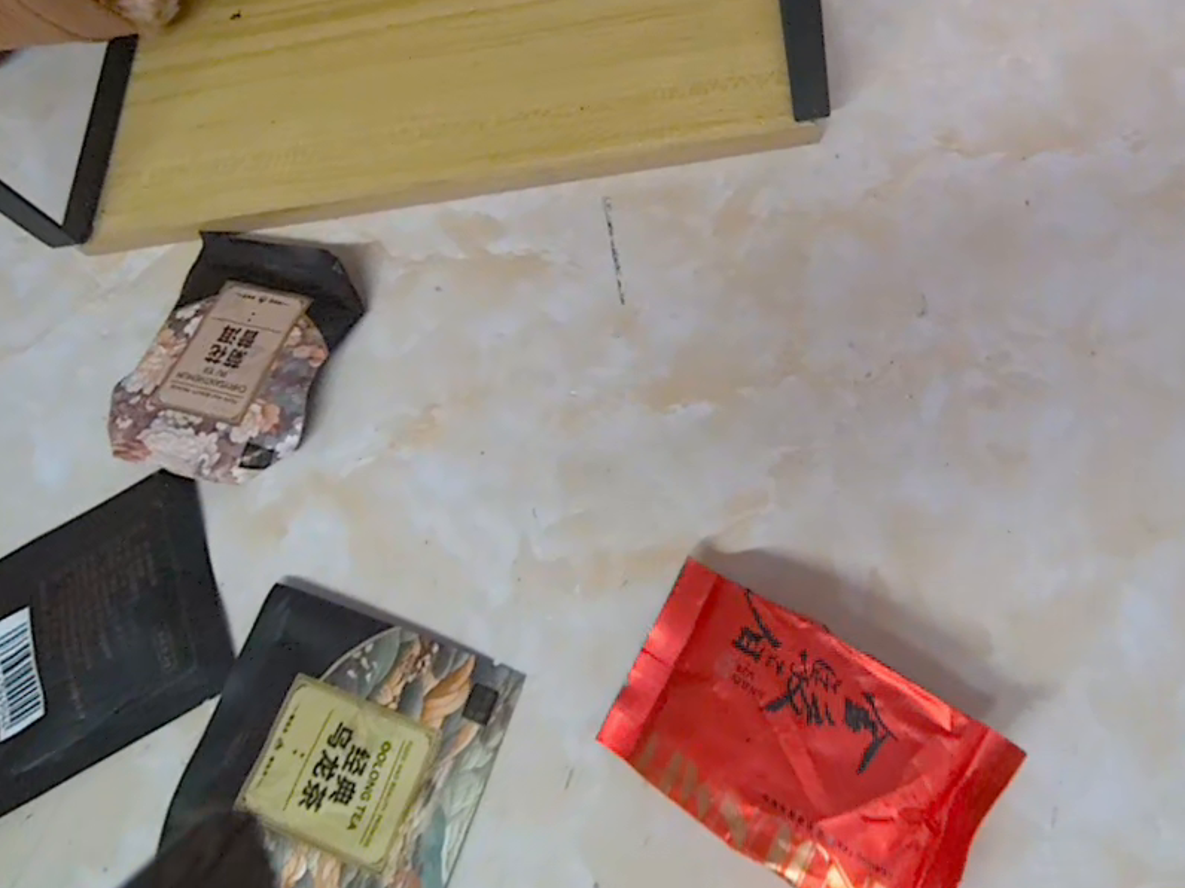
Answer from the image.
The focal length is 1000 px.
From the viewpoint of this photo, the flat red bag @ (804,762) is 10.5in away.
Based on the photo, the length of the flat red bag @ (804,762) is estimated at 4.0in.
